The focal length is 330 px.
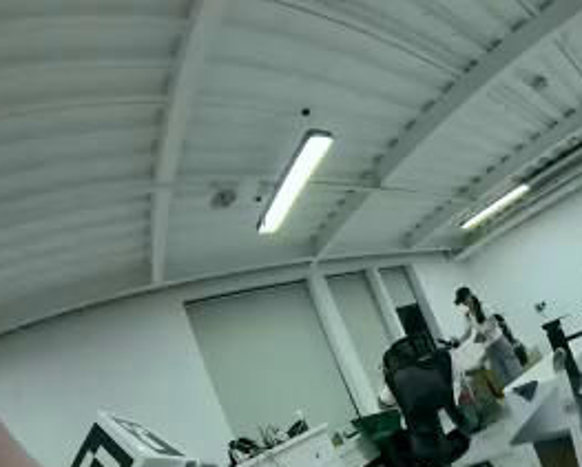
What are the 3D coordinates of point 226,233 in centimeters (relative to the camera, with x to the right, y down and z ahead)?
(-61.9, -0.9, 362.3)

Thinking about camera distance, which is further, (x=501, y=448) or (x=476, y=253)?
(x=476, y=253)

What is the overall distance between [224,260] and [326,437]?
216.3 centimetres

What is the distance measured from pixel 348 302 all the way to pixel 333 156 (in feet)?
6.906

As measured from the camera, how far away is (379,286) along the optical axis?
4642 millimetres

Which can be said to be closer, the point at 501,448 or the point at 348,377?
the point at 501,448

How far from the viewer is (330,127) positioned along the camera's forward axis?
2773 millimetres

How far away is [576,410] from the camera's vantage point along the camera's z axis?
0.337 metres

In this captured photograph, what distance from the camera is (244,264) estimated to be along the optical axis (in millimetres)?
3961

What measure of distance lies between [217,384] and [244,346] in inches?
19.37

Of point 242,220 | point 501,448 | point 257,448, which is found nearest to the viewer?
point 501,448

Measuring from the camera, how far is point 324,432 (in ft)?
9.216

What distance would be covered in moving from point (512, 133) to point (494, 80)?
1.266 m

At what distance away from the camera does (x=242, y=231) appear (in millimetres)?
3688

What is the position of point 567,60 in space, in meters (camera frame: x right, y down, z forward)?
(2.064, -1.716, 2.322)

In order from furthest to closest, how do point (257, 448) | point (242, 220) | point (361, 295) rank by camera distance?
point (361, 295)
point (242, 220)
point (257, 448)

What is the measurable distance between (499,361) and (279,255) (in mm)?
2762

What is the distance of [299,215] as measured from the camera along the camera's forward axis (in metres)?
3.799

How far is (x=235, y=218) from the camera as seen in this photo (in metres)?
3.458

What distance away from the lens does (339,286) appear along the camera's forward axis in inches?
179.21

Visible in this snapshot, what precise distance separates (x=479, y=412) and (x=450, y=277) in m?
2.730

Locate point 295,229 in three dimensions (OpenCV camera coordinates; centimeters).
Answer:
(4.7, -4.8, 400.3)
